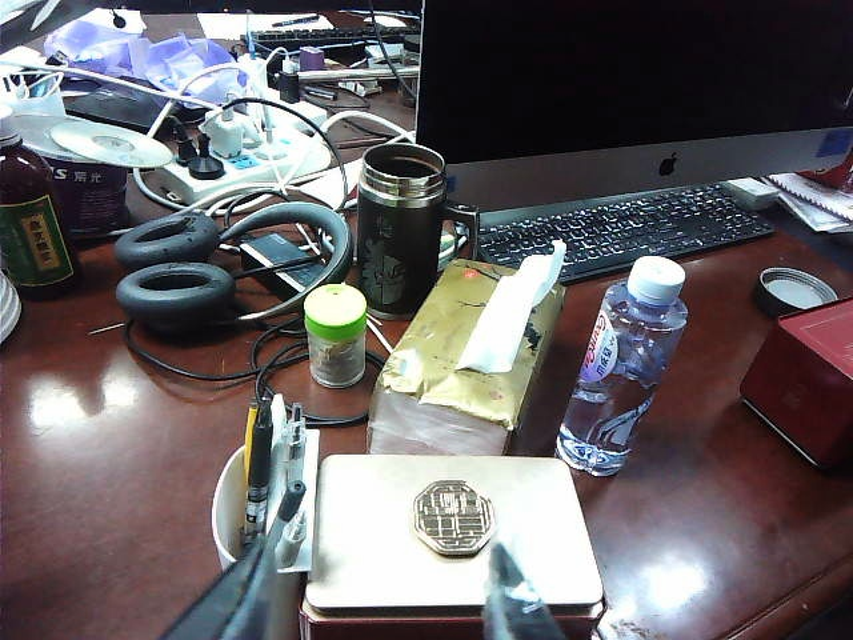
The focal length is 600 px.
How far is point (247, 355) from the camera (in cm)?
54.7
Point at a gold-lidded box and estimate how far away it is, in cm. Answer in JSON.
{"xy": [453, 527], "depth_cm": 32.4}
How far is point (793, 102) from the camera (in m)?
0.752
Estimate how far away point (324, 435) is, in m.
0.486
